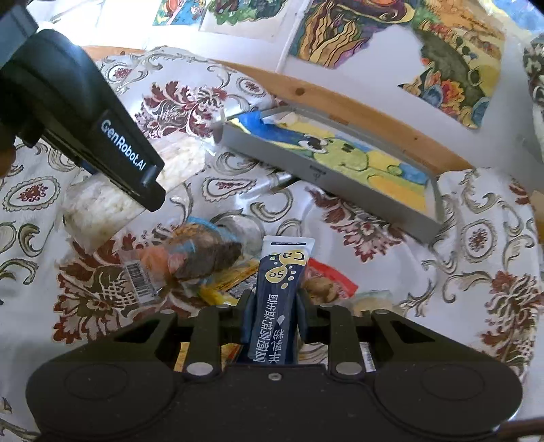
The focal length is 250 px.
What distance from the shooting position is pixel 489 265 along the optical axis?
22.6cm

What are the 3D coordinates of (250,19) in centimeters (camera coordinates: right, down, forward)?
(-6.8, -59.2, 51.2)

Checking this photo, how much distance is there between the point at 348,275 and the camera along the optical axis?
260mm

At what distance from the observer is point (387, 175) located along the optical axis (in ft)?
1.421

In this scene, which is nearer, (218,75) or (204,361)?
(204,361)

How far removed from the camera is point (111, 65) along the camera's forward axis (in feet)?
1.106

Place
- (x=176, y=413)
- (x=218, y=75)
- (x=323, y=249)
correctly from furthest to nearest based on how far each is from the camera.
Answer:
1. (x=218, y=75)
2. (x=323, y=249)
3. (x=176, y=413)

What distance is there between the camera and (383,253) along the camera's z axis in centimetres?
27.1

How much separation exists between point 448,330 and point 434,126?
504mm

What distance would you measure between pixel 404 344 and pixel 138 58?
2.006 ft

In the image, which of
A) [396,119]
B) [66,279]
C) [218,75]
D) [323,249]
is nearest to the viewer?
[66,279]

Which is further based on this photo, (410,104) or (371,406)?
(410,104)

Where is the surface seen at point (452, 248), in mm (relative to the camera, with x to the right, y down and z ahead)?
(233, 18, 276)

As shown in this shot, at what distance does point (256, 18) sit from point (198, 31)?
19.4cm

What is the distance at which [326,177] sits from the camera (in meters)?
0.317

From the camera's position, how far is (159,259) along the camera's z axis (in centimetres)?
19.1

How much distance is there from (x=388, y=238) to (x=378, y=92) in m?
0.427

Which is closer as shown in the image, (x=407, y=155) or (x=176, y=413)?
(x=176, y=413)

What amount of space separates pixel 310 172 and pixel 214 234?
0.504 feet

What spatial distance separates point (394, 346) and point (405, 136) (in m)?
0.538

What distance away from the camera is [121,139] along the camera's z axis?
0.071m

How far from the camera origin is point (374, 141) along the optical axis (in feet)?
1.584

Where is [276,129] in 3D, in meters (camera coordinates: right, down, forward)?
(0.003, -0.205, 0.467)
